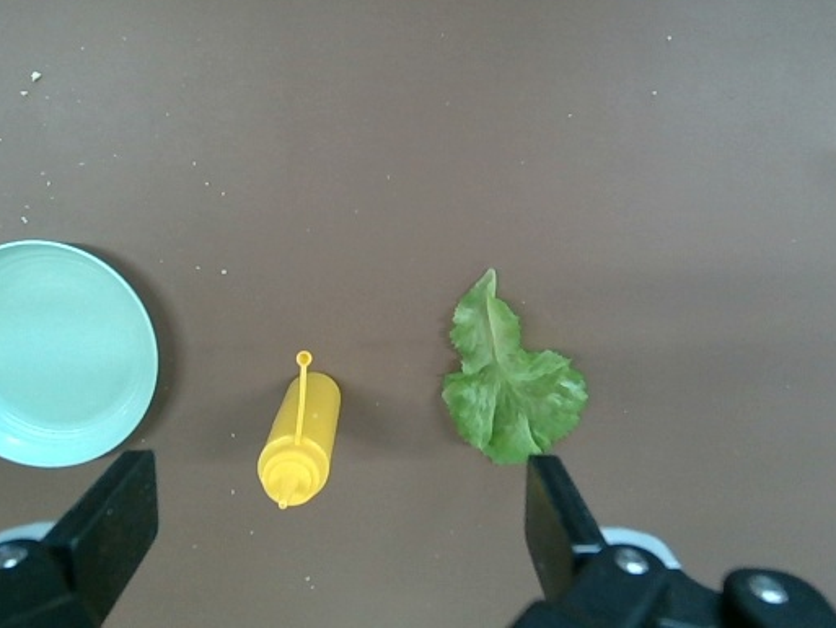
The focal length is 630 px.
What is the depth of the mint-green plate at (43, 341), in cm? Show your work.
True size ≈ 19.6 cm
Edges: (42, 242), (42, 465)
Apparent size = 465 - 242 = 223 px
Distance from the camera = focal length * true size / apparent size = 630 * 19.6 / 223 = 55.4 cm
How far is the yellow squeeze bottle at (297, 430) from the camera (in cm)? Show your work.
True size ≈ 4.5 cm
Edges: (274, 422), (333, 444)
Apparent size = sqrt((333 - 274)^2 + (444 - 422)^2) = 63 px
Distance from the camera = focal length * true size / apparent size = 630 * 4.5 / 63 = 45.0 cm
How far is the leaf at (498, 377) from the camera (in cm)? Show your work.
True size ≈ 13.9 cm
Edges: (453, 324), (553, 442)
Apparent size = sqrt((553 - 453)^2 + (442 - 324)^2) = 155 px
Distance from the camera = focal length * true size / apparent size = 630 * 13.9 / 155 = 56.5 cm
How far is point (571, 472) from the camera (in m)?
0.566
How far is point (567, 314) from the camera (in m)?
0.550
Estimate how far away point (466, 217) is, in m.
0.541
